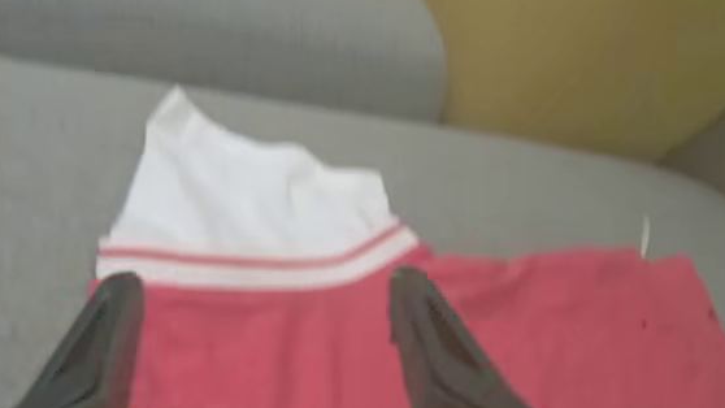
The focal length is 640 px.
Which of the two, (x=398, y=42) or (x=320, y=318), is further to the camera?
(x=398, y=42)

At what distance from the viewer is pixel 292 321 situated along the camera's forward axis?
0.266m

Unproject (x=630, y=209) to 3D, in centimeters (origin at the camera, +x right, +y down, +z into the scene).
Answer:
(21.4, 0.6, 55.1)

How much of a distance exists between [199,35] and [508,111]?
34.8 cm

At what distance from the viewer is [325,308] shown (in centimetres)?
28.2

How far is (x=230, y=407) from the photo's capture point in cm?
22.6

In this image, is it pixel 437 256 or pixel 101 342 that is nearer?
pixel 101 342

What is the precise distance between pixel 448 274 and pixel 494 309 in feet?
0.121

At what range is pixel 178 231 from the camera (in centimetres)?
27.0

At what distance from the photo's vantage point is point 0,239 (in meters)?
0.227

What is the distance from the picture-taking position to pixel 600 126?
2.335 ft

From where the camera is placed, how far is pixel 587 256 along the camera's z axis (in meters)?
0.391

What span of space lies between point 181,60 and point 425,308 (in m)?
0.422

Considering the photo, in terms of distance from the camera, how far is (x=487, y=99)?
2.303ft

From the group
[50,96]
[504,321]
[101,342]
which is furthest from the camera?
[504,321]

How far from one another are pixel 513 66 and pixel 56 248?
0.540m

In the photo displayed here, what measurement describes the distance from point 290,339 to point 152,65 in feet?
0.940

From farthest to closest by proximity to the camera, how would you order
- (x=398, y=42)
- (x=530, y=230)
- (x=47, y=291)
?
(x=398, y=42), (x=530, y=230), (x=47, y=291)

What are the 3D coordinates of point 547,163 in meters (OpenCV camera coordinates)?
(0.148, -0.033, 0.547)

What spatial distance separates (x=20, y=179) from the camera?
25.2 centimetres

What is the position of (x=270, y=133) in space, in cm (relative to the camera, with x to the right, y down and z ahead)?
(-5.5, -4.3, 38.2)

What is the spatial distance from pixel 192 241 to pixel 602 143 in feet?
1.894

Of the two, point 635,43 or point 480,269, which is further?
point 635,43
